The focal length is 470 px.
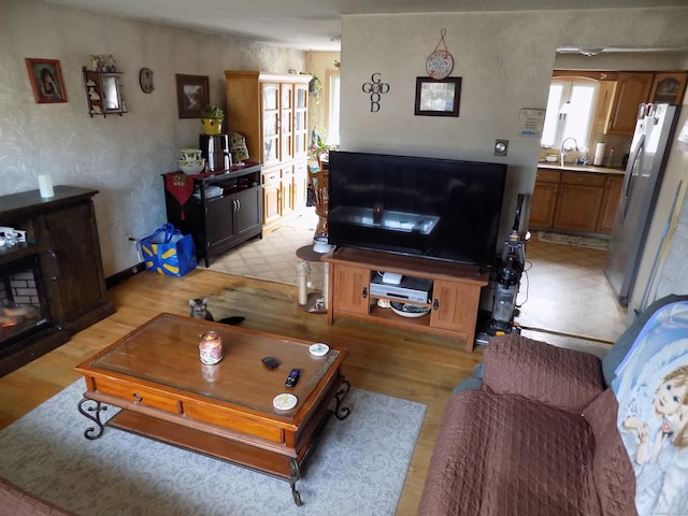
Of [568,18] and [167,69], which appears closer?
[568,18]

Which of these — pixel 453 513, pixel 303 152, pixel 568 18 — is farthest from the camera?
pixel 303 152

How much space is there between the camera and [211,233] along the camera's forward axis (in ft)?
14.6

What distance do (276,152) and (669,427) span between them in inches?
190

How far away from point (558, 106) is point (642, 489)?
5615 millimetres

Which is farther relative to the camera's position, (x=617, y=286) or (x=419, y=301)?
(x=617, y=286)

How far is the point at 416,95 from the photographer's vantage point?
3.19 meters

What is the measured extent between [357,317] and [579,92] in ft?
14.8

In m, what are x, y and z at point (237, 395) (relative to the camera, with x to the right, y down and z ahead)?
(-0.45, 0.58, 1.96)

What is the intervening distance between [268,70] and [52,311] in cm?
387

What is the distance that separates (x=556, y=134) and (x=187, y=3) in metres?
4.82

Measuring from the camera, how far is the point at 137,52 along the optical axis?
3.91 metres

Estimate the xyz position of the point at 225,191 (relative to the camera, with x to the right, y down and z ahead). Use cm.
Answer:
(-121, -67, 475)

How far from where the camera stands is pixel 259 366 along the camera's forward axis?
2178 millimetres

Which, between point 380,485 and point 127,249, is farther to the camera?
point 127,249

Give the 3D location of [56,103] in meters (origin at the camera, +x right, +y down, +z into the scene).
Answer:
(-2.03, -1.09, 3.30)

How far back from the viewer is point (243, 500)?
1.95 metres

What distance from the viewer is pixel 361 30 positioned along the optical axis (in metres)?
3.19

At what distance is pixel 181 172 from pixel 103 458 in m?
2.92

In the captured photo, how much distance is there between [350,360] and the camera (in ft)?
9.84

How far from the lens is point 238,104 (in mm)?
5012

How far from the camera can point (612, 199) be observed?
214 inches

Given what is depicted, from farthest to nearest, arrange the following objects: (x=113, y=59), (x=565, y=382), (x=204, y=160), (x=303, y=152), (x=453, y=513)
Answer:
(x=303, y=152) > (x=204, y=160) > (x=113, y=59) > (x=565, y=382) > (x=453, y=513)
